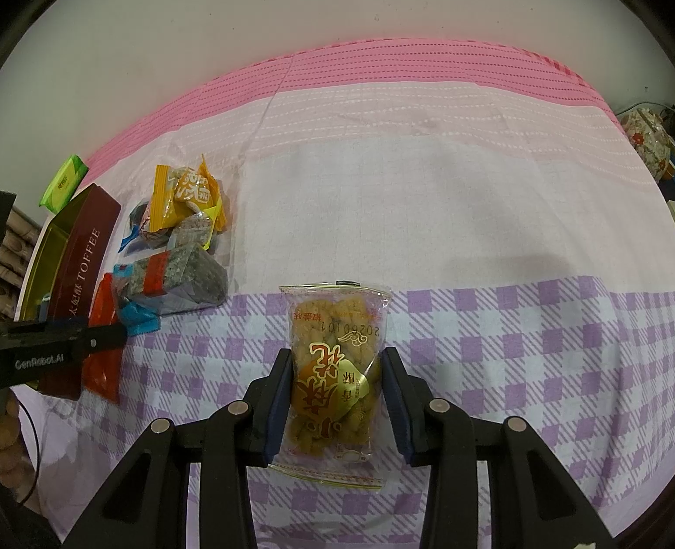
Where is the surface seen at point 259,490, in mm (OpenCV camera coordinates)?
(-41, 112, 103)

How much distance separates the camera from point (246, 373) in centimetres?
13.3

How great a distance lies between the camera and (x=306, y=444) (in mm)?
96

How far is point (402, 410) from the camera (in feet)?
0.254

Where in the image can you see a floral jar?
(647, 138)

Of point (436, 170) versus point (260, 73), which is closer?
point (436, 170)

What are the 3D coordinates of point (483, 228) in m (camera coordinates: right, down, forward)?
(0.087, -0.029, 0.143)

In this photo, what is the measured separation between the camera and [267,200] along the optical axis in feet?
0.593

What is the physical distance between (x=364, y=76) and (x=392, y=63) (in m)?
0.050

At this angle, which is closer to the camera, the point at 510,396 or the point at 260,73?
the point at 510,396

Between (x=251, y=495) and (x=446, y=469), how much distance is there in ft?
0.374

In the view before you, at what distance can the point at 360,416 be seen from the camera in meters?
0.100

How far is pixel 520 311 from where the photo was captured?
119mm

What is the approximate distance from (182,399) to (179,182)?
149 millimetres

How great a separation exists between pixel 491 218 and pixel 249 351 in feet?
0.533

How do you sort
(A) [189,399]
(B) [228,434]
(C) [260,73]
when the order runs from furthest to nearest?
(C) [260,73] > (A) [189,399] > (B) [228,434]

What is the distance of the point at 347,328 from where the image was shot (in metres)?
0.115

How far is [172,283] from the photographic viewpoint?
0.416ft
